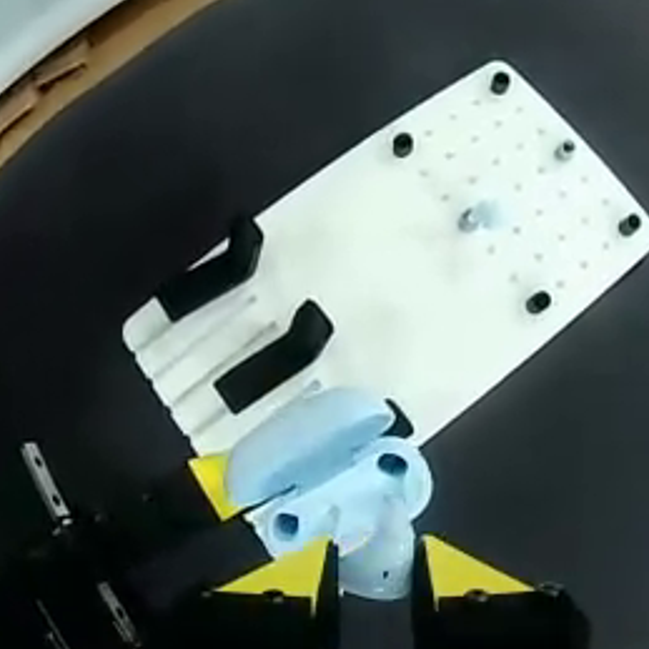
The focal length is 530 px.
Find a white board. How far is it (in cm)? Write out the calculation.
Position in the image: (427, 296)
Endpoints: (305, 183), (475, 400)
Size in the image = √((475 - 305)² + (400 - 183)²) = 276 px
Physical size ≈ 15.8 cm
Distance = focal length × physical size / size in the image = 530 × 15.8 / 276 = 30.3 cm
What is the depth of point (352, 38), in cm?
31.6
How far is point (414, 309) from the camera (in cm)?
28.9
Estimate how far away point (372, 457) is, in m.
0.142
